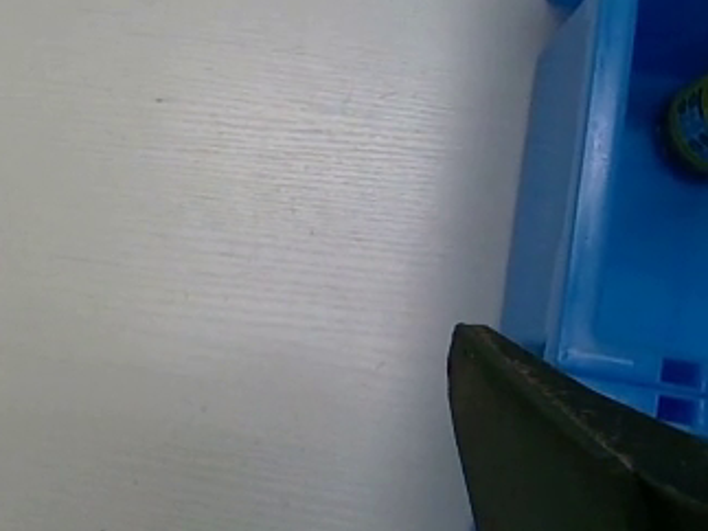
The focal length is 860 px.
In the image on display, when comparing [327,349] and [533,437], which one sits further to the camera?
[327,349]

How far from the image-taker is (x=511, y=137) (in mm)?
380

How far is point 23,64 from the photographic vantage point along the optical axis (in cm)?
36.1

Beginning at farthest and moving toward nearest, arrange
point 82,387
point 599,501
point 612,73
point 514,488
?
1. point 82,387
2. point 612,73
3. point 514,488
4. point 599,501

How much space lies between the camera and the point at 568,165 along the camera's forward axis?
289mm

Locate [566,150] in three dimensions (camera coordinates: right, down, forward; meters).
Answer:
(0.069, -0.038, 0.295)

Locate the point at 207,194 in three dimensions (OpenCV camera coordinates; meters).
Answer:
(-0.063, -0.030, 0.362)

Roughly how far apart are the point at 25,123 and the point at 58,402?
4.76 inches

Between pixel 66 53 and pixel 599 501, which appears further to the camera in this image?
pixel 66 53

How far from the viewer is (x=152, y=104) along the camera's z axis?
365mm

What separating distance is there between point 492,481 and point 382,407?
0.766 ft

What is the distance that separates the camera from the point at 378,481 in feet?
1.17

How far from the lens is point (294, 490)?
1.155ft

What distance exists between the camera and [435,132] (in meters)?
0.38

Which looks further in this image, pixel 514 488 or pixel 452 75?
pixel 452 75

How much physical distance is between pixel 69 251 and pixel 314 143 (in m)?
0.11

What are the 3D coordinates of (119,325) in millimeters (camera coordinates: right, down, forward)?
(-98, 25, 352)

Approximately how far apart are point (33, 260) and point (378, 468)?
168mm

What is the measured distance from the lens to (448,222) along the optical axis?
37.2 centimetres

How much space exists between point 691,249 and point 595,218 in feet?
0.44

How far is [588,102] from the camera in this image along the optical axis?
0.890 ft

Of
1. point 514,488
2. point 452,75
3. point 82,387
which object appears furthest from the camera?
point 452,75

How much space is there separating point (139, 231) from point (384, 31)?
5.42 inches
